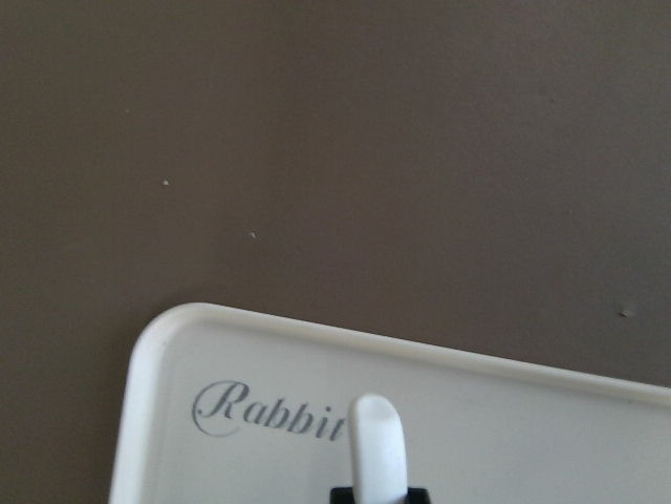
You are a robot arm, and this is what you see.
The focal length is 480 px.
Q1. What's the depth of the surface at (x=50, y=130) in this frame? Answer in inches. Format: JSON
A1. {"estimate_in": 10.1}

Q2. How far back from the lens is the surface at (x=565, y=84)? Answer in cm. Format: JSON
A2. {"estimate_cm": 22.1}

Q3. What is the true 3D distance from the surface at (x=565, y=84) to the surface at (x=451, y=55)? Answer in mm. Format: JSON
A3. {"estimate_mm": 53}

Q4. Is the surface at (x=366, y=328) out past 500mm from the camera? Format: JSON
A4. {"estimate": false}

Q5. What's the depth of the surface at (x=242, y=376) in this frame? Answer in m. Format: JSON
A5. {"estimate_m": 0.233}

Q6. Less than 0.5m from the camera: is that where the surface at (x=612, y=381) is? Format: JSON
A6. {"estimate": true}

